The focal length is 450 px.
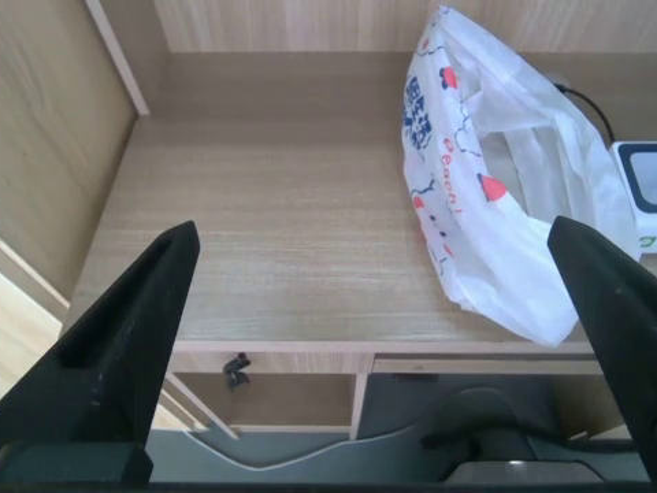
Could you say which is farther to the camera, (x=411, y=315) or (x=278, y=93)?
(x=278, y=93)

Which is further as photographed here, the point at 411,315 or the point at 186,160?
the point at 186,160

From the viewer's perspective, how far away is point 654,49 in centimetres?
68.1

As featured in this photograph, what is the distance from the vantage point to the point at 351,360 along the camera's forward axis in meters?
0.52

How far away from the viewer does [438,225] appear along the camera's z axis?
1.524 feet

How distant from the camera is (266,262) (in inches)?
18.91

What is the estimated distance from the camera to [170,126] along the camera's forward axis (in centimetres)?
59.7

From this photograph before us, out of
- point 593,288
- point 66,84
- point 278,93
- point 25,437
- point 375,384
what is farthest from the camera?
point 375,384

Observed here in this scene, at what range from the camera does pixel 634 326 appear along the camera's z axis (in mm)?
90

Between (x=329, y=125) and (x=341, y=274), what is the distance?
8.93 inches

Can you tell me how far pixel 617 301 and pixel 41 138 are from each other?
496mm

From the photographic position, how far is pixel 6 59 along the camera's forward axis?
15.52 inches

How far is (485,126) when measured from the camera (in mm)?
562

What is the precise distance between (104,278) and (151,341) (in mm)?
425

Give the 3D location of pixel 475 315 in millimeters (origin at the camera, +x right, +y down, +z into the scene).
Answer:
(141, 68, 445)

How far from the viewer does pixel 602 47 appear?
674mm

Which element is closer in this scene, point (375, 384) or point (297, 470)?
point (297, 470)

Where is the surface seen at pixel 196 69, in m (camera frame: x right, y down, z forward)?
(-0.193, -0.256, 0.667)

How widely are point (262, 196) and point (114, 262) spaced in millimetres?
174

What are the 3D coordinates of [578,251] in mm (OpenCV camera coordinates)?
(60, 1, 111)

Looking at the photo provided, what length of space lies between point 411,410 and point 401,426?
0.145 feet

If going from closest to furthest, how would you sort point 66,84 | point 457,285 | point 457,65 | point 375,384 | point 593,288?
point 593,288, point 457,285, point 66,84, point 457,65, point 375,384

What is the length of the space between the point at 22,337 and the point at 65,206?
191 mm
